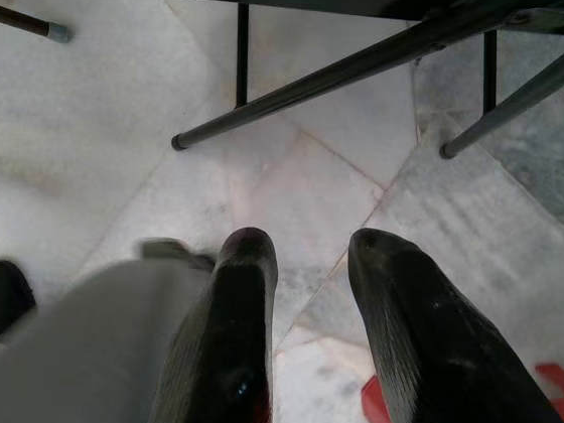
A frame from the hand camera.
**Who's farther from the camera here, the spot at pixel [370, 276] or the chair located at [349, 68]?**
the chair located at [349, 68]

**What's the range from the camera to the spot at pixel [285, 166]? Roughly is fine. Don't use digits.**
six hundred fifty-six millimetres

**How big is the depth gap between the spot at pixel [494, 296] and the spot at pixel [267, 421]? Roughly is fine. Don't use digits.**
six hundred thirty-two millimetres

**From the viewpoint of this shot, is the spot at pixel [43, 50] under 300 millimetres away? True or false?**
false

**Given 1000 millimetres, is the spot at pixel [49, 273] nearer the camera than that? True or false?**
true

